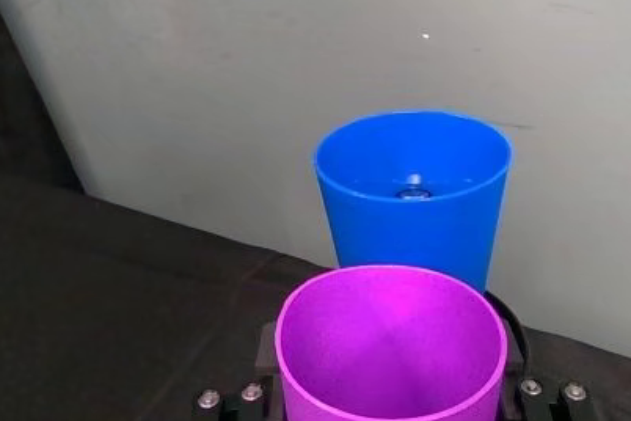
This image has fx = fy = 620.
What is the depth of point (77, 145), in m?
1.019
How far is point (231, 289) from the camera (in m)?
0.402
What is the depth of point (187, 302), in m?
0.398
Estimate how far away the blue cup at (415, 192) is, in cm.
19.3
